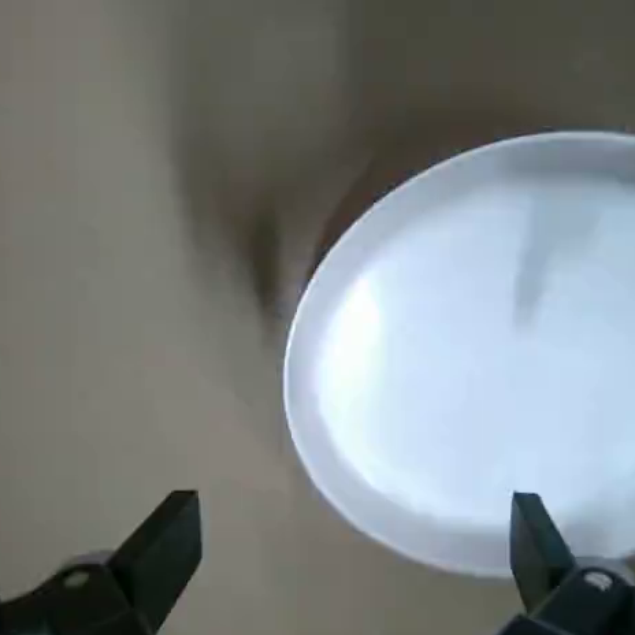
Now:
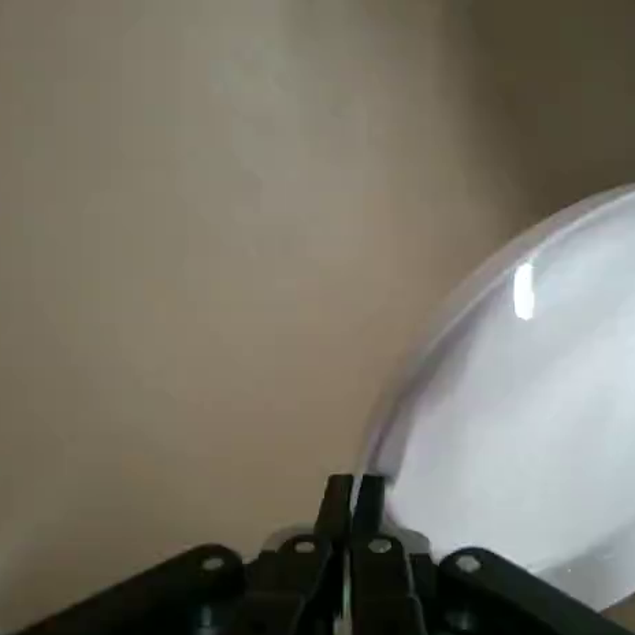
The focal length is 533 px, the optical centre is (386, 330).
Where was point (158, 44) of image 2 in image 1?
[200, 280]
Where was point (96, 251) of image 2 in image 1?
[116, 511]
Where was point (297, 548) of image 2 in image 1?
on the gripper
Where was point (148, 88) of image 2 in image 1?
[186, 329]
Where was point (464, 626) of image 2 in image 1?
on the gripper
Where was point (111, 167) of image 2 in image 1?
[137, 419]
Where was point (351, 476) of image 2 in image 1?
on the gripper
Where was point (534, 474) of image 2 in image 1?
out of view
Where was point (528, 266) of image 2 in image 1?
moved
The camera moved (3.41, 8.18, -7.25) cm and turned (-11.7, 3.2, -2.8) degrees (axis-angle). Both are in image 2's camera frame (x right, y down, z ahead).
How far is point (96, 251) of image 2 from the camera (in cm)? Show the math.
Match in image 1: (116, 511)
Lens distortion: small
Without the rotation = (116, 511) rotated by (11.7, -3.2, 2.8) degrees = (85, 386)
Disparity in y = 386 - 251 = 135 px
Pixels from centre = 386 - 330 = 56 px
Depth = (focal length * move down - pixels from centre * move ahead) / disparity = (533 * 8.18 - 56 * (-7.25)) / 135 = (4359.94 - (-406)) / 135 = 4765.94 / 135 = 35.3 cm
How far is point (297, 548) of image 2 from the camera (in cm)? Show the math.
Match in image 1: it moves with the camera, so can't triangulate
Depth: about 10.8 cm
